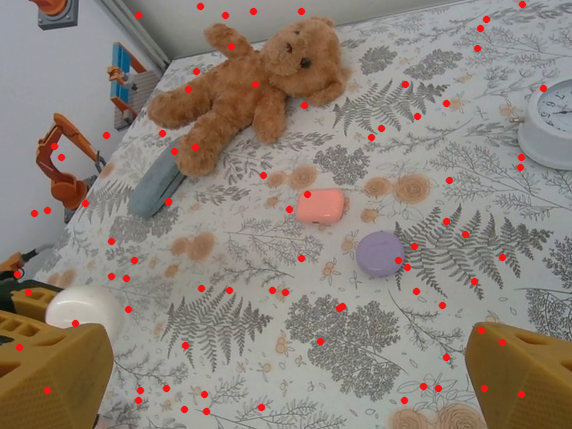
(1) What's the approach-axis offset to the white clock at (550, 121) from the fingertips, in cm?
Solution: roughly 26.6 cm
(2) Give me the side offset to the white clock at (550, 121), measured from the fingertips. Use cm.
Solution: right 24.8 cm
